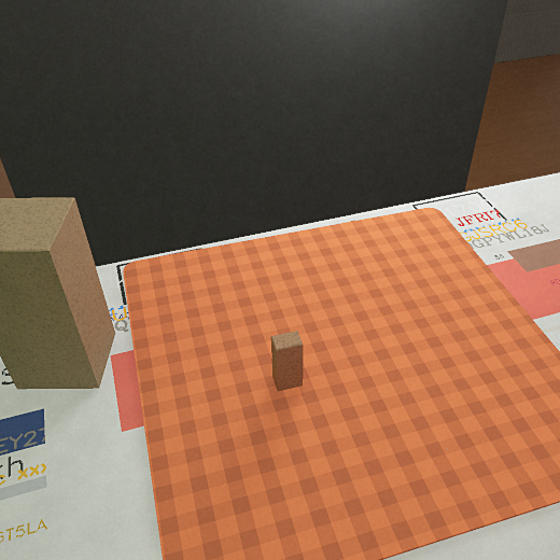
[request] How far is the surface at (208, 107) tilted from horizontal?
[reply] 90°
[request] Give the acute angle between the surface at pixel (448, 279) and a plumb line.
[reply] 90°
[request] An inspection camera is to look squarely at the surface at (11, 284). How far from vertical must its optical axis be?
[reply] 90°
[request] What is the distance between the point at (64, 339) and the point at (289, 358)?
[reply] 17.1 centimeters
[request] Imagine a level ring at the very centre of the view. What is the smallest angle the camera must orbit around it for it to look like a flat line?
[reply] 41°
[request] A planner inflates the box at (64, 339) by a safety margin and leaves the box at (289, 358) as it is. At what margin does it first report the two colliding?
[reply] 14.3 centimeters
